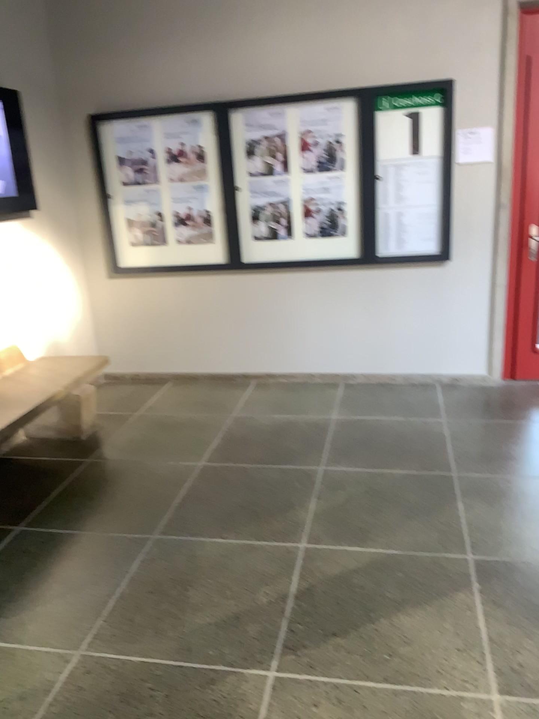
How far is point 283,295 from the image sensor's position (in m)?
4.41

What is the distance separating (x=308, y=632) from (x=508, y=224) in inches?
114

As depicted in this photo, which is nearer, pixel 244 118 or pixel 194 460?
pixel 194 460

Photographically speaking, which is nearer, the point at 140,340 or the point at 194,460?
the point at 194,460

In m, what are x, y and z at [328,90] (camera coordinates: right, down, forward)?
(0.38, -1.74, 3.91)

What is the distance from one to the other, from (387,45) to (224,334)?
7.36ft

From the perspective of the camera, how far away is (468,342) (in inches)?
166

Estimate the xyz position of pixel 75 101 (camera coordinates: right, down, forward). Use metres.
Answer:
(-1.38, -1.81, 4.25)

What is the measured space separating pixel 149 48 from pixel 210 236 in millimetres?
1305

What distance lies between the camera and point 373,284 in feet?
14.0

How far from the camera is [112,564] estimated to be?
8.26ft

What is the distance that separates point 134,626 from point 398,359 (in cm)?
280

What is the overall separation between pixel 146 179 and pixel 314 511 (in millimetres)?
2736

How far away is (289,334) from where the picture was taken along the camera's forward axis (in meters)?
4.49

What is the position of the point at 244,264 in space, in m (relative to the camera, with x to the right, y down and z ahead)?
(-0.19, -0.68, 4.37)

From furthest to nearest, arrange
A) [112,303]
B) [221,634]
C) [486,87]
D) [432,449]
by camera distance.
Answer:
[112,303], [486,87], [432,449], [221,634]

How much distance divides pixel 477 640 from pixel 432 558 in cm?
44

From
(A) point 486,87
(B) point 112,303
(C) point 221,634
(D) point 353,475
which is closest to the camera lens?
(C) point 221,634

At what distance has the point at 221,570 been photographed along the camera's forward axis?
244 centimetres

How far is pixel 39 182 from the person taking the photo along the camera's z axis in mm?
4215

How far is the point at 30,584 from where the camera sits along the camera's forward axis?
2.43 meters

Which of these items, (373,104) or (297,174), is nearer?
(373,104)

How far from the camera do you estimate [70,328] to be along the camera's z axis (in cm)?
453
